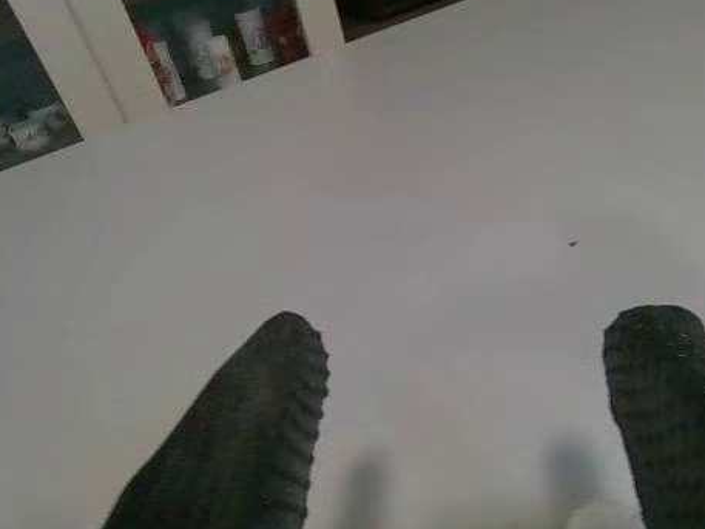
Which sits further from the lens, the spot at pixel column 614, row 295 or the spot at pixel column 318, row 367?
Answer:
spot at pixel column 614, row 295
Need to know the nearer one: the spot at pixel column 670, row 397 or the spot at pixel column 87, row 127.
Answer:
spot at pixel column 670, row 397
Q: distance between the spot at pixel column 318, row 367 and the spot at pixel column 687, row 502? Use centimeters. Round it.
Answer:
5
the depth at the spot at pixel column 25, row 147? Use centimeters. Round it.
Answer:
96
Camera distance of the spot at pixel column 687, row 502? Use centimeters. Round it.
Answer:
7
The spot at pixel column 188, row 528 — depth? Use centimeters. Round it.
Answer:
6
